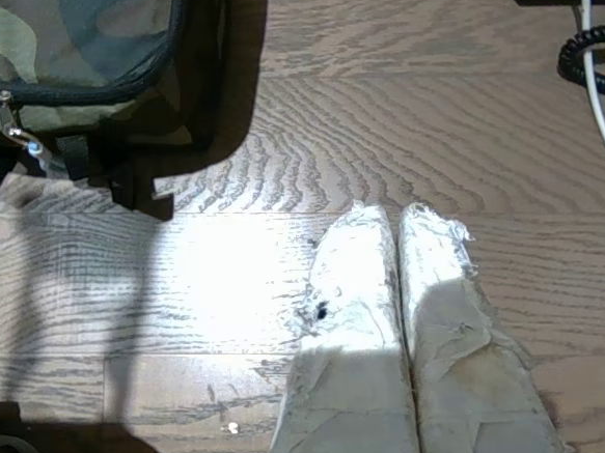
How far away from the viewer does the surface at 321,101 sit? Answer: It's 65.2 cm away.
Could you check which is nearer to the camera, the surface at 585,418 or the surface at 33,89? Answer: It looks like the surface at 33,89 is nearer.
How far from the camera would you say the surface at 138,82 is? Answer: It's about 48.9 cm away.
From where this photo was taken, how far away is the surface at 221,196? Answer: 64.2 cm or so.
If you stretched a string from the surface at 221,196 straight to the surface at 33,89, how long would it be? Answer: My estimate is 20.4 cm.
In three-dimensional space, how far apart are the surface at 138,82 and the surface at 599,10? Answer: I'd say 44.5 cm.
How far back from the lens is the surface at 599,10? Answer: It's about 63.7 cm away.
